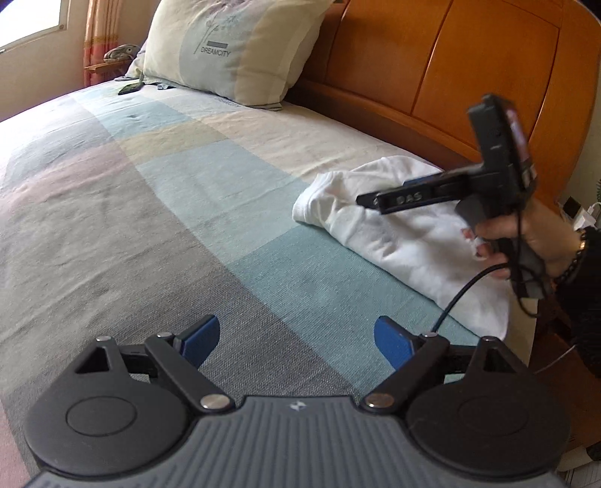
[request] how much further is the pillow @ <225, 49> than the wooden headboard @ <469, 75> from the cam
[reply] 12.4 centimeters
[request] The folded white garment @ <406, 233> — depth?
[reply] 26.5 centimeters
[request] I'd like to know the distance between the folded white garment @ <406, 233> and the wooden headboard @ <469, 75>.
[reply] 44.5 centimeters
